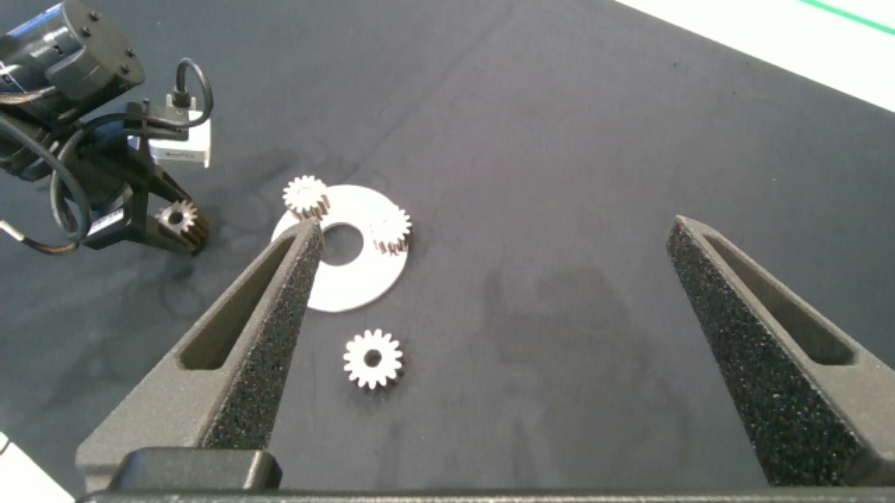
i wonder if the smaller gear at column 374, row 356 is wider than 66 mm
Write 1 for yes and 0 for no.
0

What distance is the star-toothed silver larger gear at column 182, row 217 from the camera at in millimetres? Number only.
444

